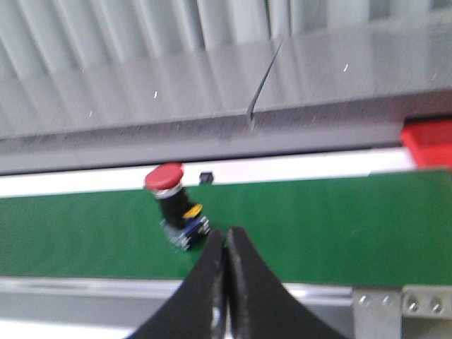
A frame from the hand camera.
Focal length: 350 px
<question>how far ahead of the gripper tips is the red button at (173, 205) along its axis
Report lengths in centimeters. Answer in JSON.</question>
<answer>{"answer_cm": 17.6}</answer>
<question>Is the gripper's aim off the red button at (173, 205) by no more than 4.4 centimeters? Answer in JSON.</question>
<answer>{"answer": false}</answer>
